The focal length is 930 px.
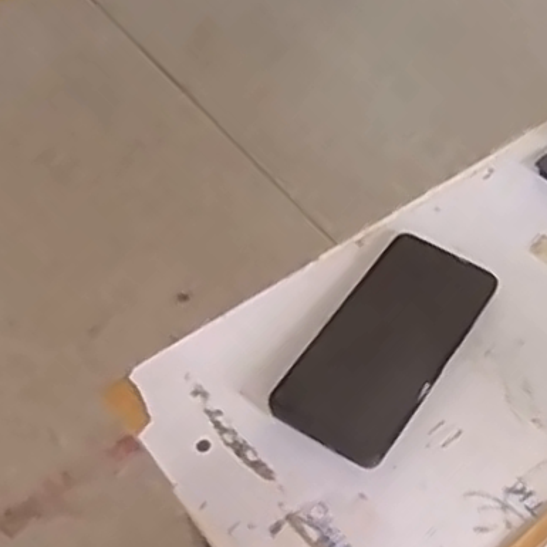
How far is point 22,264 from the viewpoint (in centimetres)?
178.3

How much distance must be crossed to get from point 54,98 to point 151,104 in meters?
0.189

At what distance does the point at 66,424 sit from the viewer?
1.454 meters

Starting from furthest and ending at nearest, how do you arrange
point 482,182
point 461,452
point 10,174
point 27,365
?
point 10,174 → point 27,365 → point 482,182 → point 461,452

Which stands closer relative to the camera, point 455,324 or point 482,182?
point 455,324

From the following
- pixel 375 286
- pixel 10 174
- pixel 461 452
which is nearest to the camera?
pixel 461 452

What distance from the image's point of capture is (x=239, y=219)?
1.868 metres

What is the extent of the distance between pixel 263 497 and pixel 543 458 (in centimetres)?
17.1

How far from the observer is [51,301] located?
1779 millimetres

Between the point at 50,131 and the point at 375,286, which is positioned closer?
the point at 375,286

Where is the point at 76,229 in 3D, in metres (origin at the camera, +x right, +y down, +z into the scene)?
(-0.364, -0.079, 1.804)

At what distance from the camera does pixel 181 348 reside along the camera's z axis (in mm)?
601

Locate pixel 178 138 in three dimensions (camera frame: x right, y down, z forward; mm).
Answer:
(-178, -255, 1837)

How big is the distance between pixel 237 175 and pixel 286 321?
126.9 cm

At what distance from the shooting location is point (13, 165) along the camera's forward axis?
182.2cm

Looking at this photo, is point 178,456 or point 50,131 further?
point 50,131

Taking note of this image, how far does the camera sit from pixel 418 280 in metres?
0.612

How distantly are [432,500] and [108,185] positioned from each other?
1397mm

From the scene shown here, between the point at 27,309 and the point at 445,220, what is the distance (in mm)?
1251

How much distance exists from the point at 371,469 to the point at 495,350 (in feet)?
0.381

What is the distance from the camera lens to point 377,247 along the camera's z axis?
0.639 meters

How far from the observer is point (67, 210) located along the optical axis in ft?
5.934

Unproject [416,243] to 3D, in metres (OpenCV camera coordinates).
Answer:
(0.098, -0.020, 0.629)
